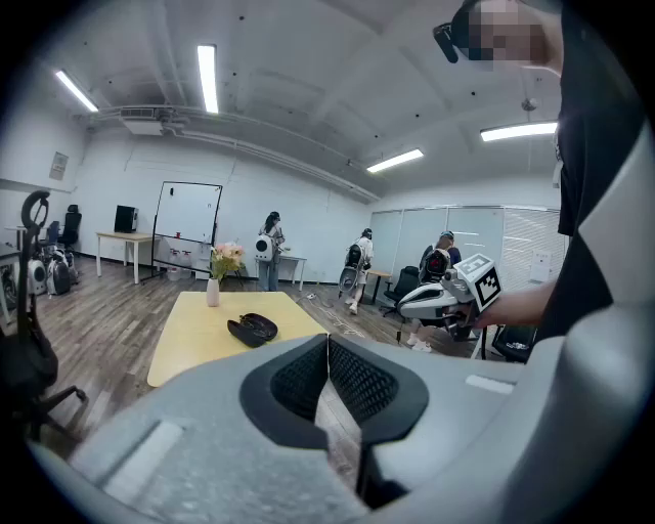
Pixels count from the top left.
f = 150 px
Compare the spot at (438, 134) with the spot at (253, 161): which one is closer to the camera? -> Should be the spot at (438, 134).
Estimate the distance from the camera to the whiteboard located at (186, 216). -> Around 192 cm.
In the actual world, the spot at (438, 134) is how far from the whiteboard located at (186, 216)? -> Roughly 486 cm in a straight line.
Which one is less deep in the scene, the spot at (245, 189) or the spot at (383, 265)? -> The spot at (245, 189) is closer to the camera.
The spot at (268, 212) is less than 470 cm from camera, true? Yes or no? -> yes
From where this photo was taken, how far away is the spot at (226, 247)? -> I'd estimate 60 cm.
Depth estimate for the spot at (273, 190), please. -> Estimated at 347 cm.
